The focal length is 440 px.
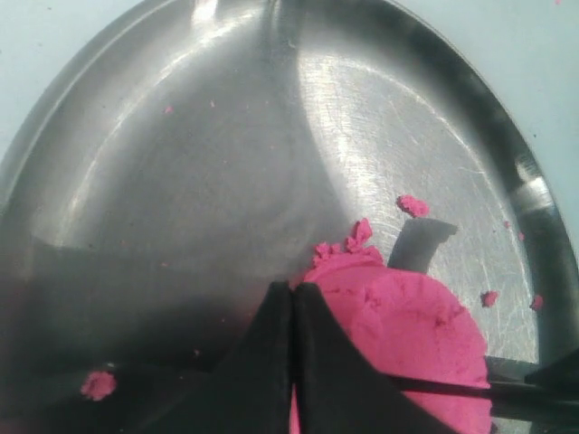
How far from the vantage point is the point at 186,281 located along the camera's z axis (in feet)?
0.43

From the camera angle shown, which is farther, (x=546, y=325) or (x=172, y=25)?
(x=546, y=325)

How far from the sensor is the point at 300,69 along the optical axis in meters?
0.18

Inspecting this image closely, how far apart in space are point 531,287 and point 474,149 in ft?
0.26

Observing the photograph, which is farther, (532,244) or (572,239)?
(572,239)

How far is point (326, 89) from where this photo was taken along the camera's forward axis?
0.608 feet

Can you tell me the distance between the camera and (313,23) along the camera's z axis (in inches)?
7.19

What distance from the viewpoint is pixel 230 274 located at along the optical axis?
0.14m

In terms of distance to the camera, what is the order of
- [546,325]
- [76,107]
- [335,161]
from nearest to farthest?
[76,107] < [335,161] < [546,325]

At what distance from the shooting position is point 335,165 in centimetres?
17.8

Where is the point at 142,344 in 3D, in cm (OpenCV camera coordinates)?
(-3.9, 3.9, 11.9)

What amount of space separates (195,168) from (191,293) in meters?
0.04

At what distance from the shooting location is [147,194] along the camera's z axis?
0.13 metres

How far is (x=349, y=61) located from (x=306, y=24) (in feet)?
0.09

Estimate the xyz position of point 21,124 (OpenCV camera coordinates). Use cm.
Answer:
(-7.0, -1.9, 11.8)

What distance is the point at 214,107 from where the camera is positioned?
0.497 ft

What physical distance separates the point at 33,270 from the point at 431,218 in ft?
0.52

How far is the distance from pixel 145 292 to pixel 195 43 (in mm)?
85

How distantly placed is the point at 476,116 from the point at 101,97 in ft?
0.61

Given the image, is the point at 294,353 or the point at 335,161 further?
the point at 335,161

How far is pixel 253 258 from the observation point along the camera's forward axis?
14.6 cm

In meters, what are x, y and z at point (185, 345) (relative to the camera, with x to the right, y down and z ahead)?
(-0.029, 0.042, 0.126)

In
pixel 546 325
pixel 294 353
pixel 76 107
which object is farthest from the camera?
pixel 546 325
